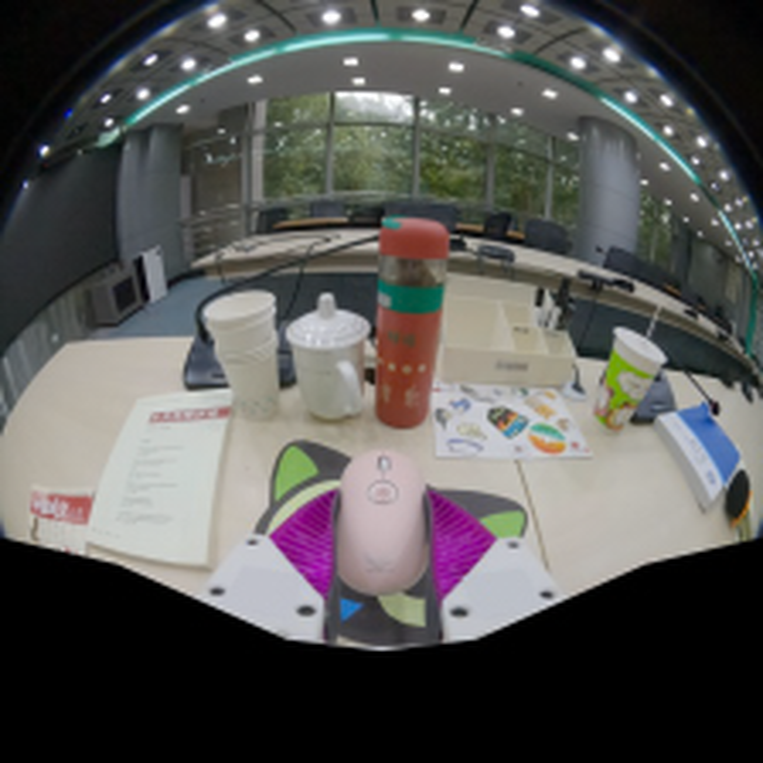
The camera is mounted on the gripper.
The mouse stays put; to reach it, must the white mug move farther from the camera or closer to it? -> Closer.
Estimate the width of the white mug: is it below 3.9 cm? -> Nope.
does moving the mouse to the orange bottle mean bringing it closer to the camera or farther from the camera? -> Farther.
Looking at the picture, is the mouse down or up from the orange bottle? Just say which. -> Down.
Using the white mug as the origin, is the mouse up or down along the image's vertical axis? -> Down.
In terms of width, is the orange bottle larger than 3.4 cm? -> Yep.
